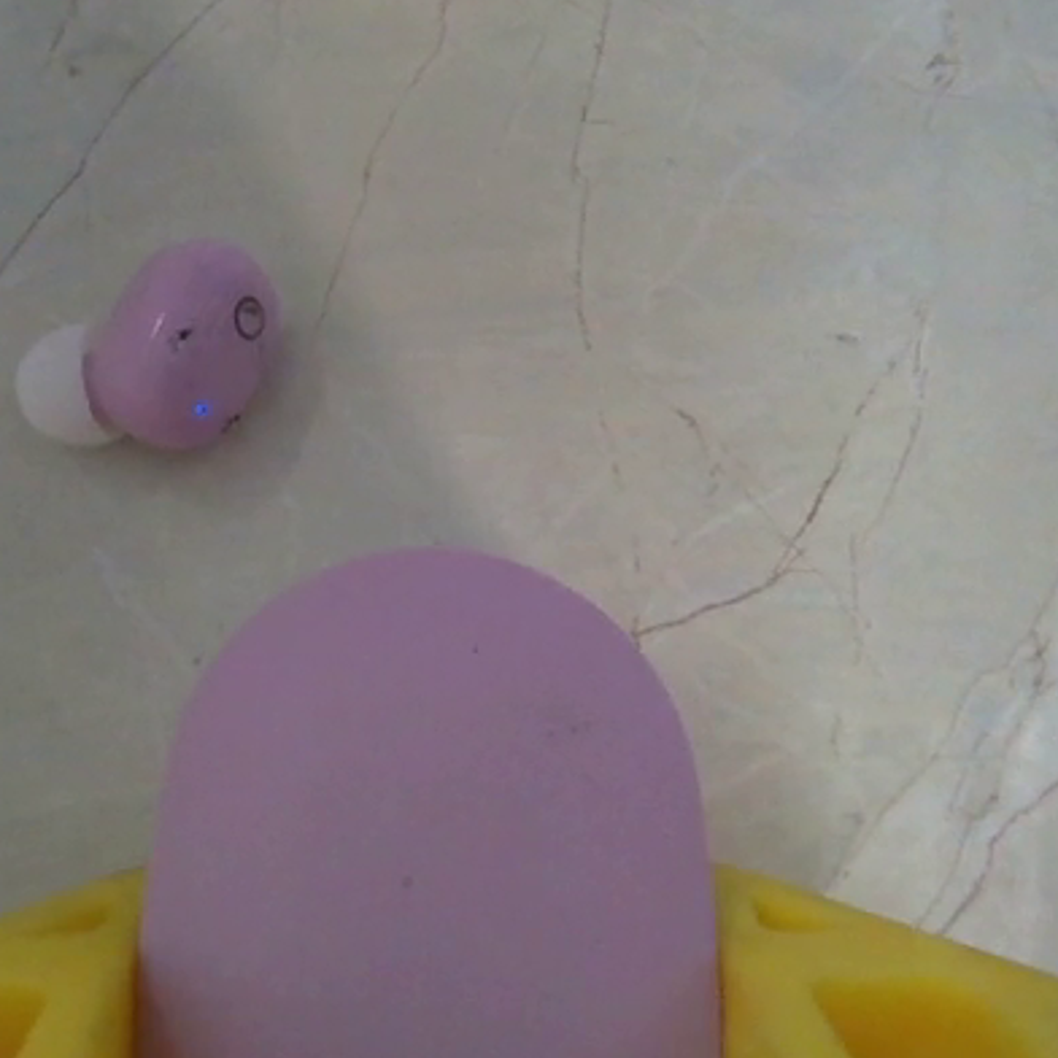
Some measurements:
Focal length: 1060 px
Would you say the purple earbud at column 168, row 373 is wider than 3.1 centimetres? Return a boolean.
False

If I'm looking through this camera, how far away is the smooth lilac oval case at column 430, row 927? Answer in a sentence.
In this image, the depth of the smooth lilac oval case at column 430, row 927 is roughly 6.9 centimetres.

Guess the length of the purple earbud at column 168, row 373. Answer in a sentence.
The span of the purple earbud at column 168, row 373 along its longest direction is 2.6 centimetres.

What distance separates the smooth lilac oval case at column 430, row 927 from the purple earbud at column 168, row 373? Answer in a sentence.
As the crow flies, the smooth lilac oval case at column 430, row 927 to the purple earbud at column 168, row 373 is 5.7 centimetres.

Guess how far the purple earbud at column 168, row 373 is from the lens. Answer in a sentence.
The purple earbud at column 168, row 373 lies at roughly 10.0 centimetres from the camera.

